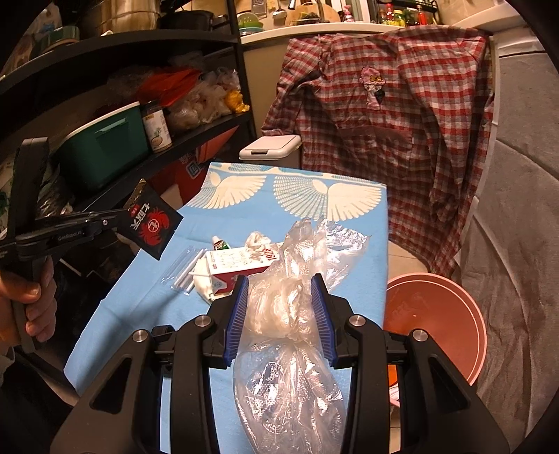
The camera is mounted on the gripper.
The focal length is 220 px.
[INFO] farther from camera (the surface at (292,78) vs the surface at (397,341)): surface at (292,78)
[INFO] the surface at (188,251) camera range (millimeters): 384
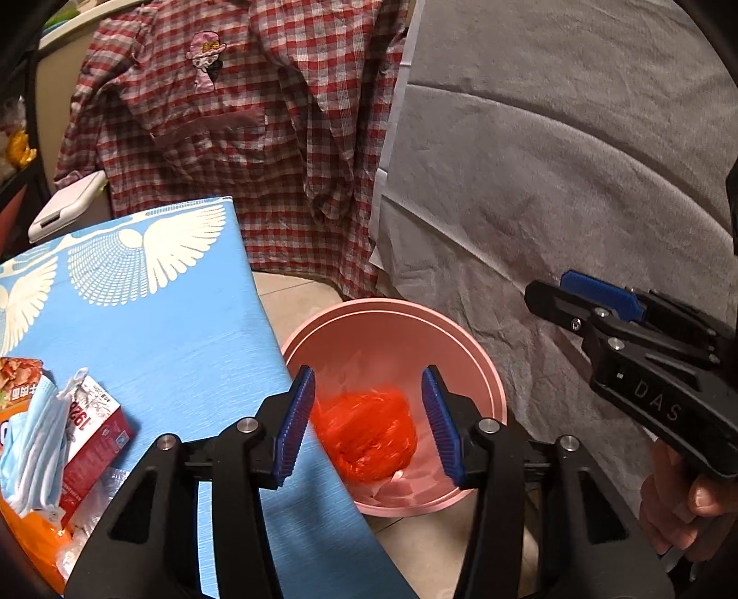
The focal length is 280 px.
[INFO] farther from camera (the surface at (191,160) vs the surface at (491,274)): surface at (191,160)
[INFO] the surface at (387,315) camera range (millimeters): 354
